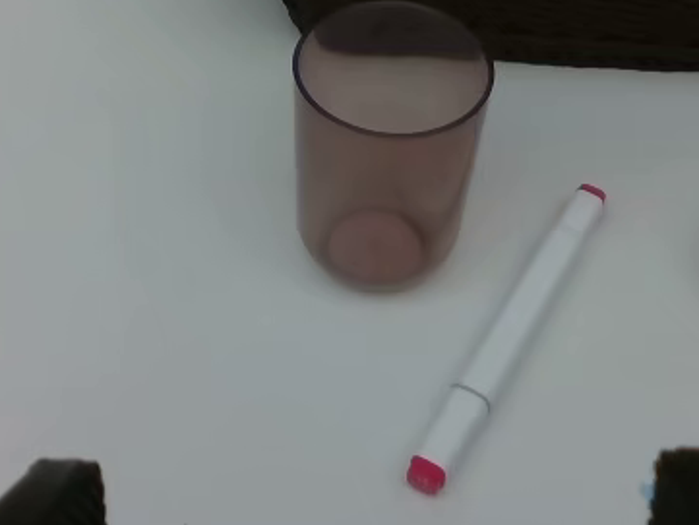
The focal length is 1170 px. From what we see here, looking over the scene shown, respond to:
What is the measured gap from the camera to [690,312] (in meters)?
0.481

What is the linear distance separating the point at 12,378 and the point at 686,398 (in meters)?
0.257

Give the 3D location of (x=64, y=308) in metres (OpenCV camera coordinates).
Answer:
(-0.113, 0.018, 0.467)

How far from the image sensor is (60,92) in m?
0.540

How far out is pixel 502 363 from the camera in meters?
0.449

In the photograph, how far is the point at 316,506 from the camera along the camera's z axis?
42.2 centimetres

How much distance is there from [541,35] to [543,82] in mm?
23

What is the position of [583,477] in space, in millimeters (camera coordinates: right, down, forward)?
(85, 78, 433)

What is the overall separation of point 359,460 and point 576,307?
11.4 centimetres

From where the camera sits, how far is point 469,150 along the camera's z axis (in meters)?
0.417

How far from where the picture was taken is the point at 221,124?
0.533m

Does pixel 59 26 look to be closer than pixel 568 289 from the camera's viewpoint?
No

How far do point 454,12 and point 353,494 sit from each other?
23.4cm

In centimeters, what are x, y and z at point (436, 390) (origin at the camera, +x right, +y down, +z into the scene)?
(3.3, 4.9, 45.3)

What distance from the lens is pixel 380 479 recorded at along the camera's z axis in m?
0.430

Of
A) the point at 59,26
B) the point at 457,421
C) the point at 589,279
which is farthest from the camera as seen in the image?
the point at 59,26

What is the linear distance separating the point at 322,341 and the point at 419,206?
71 mm

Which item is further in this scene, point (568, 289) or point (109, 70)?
point (109, 70)

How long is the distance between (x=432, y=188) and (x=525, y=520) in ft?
0.399

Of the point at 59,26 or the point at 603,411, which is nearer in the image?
the point at 603,411

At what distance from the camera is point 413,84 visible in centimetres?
43.2

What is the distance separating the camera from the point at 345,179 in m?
0.421

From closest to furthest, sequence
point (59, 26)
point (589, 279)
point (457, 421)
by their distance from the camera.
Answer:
point (457, 421)
point (589, 279)
point (59, 26)
